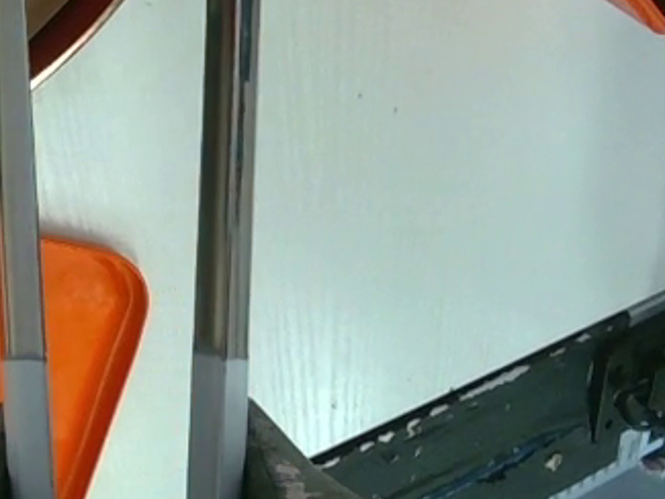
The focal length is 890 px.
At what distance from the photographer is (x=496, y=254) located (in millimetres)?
451

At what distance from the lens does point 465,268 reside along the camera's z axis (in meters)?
0.44

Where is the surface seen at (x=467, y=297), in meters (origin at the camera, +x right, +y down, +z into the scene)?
(0.062, 0.024, 0.450)

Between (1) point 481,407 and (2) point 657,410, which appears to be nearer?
(1) point 481,407

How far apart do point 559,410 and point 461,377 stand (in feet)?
0.31

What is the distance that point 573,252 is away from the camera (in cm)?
48.8

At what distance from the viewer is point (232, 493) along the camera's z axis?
106mm

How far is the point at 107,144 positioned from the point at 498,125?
0.619 feet

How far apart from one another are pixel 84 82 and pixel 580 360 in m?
0.35

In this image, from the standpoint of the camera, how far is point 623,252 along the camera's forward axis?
20.23 inches

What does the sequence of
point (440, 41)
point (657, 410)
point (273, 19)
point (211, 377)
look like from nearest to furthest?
point (211, 377), point (273, 19), point (440, 41), point (657, 410)

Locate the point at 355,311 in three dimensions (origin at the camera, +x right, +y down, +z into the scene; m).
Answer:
(0.008, 0.028, 0.406)

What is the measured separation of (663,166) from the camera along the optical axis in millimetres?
505

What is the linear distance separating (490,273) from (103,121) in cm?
22.6

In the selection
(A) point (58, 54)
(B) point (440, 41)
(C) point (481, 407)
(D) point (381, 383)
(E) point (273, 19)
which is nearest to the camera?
(A) point (58, 54)

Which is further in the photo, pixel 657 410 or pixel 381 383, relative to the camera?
pixel 657 410

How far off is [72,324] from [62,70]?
9.2cm

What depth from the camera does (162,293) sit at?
335 mm

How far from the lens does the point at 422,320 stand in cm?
43.6

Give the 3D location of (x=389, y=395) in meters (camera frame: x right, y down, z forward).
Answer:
(0.026, 0.072, 0.444)

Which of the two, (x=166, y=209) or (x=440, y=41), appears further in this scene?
(x=440, y=41)

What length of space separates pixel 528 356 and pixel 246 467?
407 mm

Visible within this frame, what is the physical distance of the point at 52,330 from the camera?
306 millimetres
